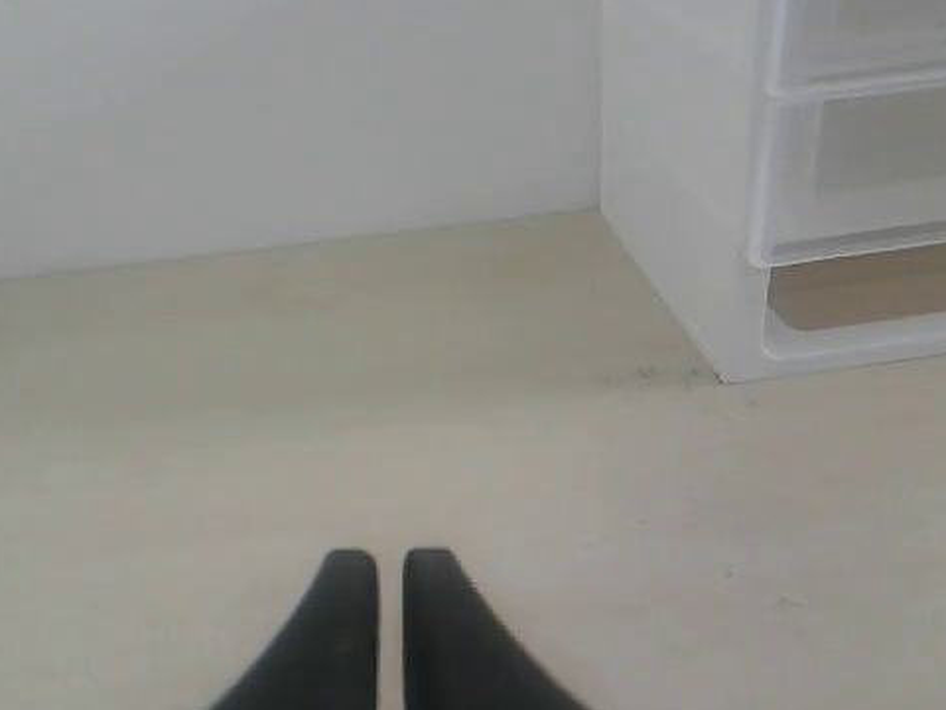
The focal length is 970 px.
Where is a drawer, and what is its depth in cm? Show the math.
Location: (907, 168)
Edges: (881, 93), (896, 248)
Apparent span = √((896 − 881)² + (248 − 93)²) = 156 px
Actual span ≈ 6.9 cm
Depth = focal length × actual span ÷ apparent span = 970 × 6.9 ÷ 156 = 42.9 cm
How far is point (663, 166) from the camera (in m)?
0.519
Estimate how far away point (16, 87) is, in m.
0.596
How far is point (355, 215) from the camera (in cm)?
65.2
